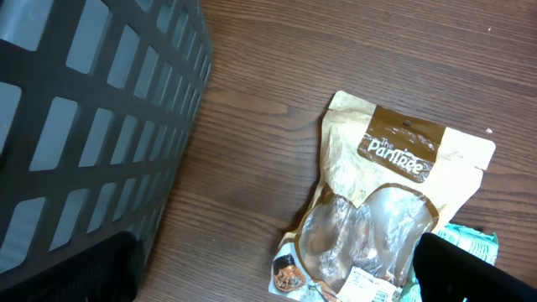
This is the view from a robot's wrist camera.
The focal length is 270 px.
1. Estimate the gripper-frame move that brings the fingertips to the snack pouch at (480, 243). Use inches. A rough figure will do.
right: 8, down: 5, forward: 5
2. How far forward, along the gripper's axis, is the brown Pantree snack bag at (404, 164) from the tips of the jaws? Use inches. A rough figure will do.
6
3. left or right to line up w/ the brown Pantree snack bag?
right
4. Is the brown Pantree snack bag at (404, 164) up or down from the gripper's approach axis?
down
